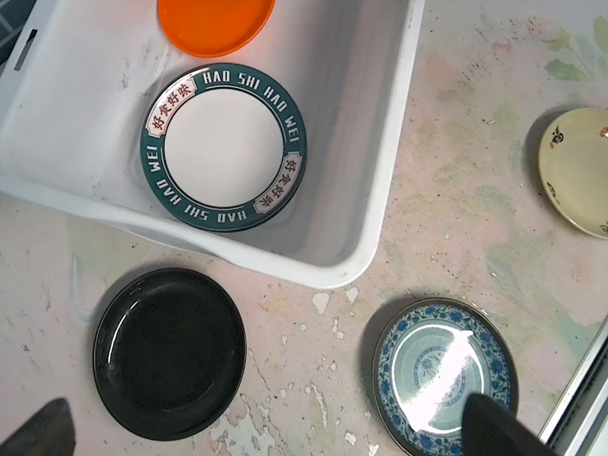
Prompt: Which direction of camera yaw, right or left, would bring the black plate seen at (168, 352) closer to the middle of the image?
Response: Left.

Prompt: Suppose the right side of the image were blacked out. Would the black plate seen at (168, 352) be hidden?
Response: No.

